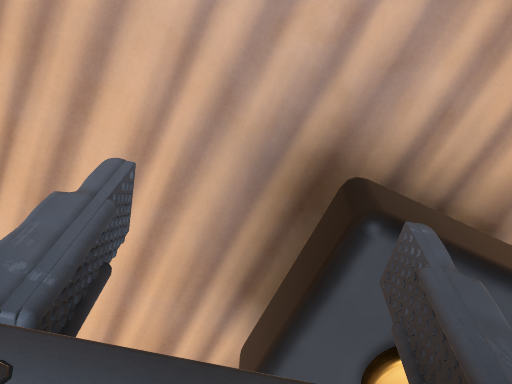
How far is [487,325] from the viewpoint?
0.10 meters

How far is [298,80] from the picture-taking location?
10.15 inches

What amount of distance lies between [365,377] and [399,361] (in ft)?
0.08

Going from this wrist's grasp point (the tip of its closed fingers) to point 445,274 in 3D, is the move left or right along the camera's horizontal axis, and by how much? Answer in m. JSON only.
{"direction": "right", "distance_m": 0.051}

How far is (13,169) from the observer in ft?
0.95

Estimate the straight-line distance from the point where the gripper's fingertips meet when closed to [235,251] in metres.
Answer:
0.16

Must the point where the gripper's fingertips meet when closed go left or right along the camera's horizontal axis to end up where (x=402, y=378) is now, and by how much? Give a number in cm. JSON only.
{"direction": "right", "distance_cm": 7.3}

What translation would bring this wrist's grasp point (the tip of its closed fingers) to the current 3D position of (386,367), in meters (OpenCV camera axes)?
(0.064, 0.079, 0.068)

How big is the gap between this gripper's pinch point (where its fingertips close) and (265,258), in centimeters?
16.4

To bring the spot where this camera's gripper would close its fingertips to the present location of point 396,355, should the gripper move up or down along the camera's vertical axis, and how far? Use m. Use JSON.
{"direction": "down", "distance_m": 0.072}

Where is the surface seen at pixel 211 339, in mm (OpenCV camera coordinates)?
(-36, 120, 348)

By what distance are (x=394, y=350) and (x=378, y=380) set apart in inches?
0.70

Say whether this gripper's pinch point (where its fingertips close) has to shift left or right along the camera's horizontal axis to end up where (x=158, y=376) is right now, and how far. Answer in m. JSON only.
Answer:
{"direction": "left", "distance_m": 0.017}

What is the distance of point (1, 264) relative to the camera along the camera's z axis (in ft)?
0.28

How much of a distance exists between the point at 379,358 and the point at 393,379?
0.01 m

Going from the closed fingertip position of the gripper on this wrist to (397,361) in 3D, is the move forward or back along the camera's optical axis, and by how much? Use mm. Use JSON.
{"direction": "forward", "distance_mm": 66}

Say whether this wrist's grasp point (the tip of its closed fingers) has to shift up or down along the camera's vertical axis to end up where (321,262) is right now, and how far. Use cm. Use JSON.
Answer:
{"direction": "down", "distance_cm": 2.4}

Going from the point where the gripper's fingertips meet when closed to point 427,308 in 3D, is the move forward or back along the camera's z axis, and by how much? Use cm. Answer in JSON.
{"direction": "back", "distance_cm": 3.1}

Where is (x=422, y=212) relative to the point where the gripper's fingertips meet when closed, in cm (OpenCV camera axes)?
(8.6, -0.1, 7.7)

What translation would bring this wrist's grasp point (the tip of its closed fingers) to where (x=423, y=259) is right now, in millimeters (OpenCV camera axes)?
(48, 9, -22)
